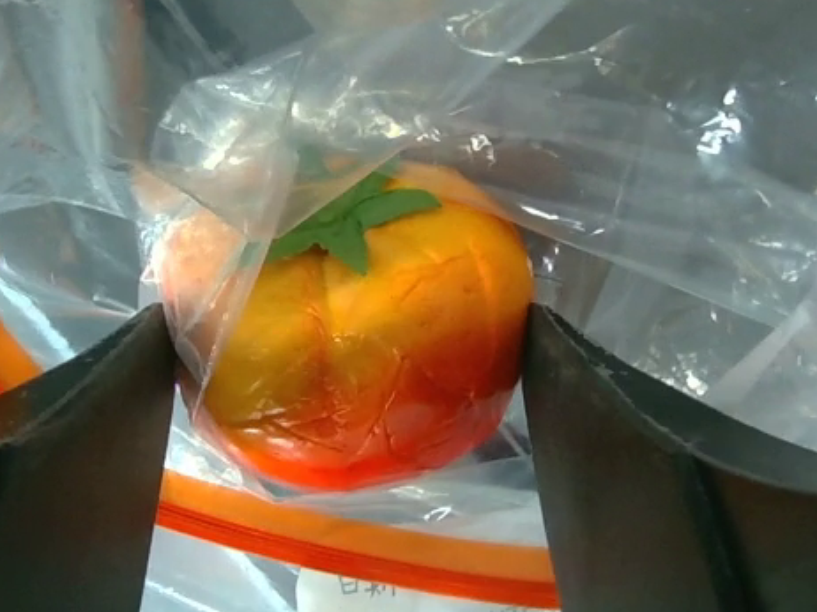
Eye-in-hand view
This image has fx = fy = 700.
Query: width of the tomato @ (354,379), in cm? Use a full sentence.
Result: The estimated width of the tomato @ (354,379) is 4.6 cm.
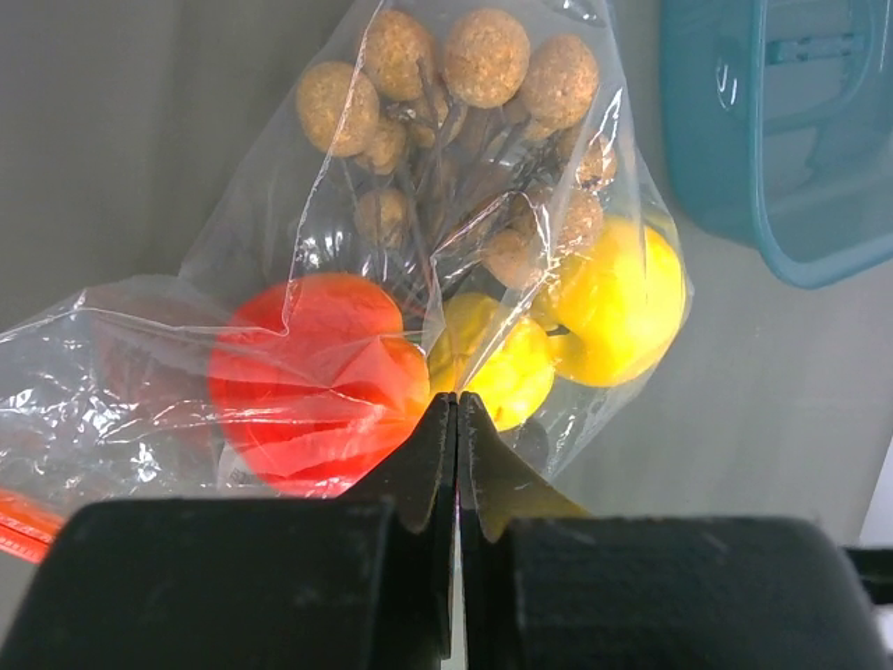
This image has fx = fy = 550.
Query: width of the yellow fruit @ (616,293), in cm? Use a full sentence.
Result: The estimated width of the yellow fruit @ (616,293) is 6.8 cm.
